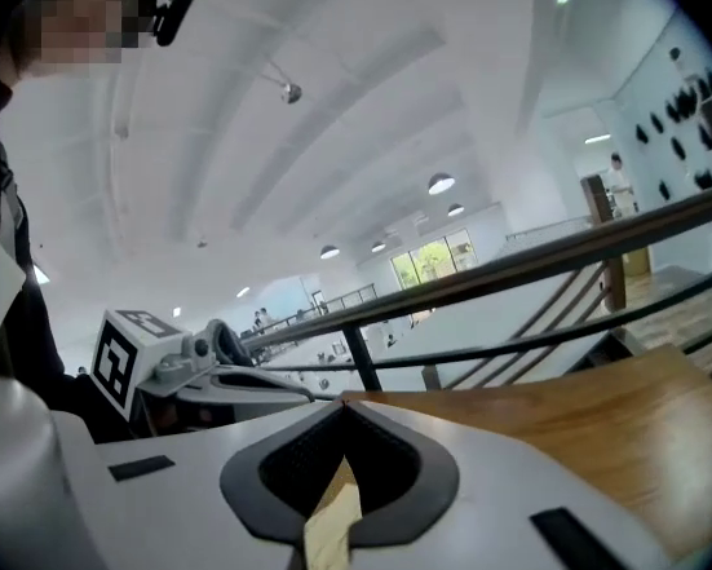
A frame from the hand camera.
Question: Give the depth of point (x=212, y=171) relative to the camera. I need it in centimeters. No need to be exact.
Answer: 255 cm.

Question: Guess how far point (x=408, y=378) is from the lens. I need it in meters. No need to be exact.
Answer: 2.29 m.

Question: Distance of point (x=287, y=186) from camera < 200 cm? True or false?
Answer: False.

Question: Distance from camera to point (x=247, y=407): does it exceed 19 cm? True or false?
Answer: False.

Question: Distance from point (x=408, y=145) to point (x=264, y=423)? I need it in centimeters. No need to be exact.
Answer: 487 cm.

